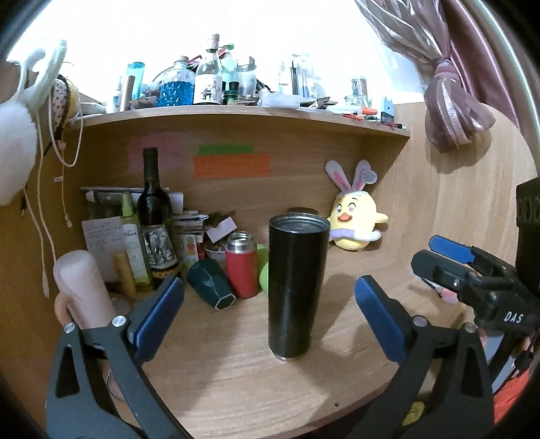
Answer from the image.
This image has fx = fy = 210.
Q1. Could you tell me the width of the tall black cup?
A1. The real width of the tall black cup is roughly 2.2 inches.

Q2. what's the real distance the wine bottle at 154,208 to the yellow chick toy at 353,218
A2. The real-world distance between the wine bottle at 154,208 and the yellow chick toy at 353,218 is approximately 19.3 inches.

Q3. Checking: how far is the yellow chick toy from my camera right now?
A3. The range from the camera to the yellow chick toy is 21.5 inches.

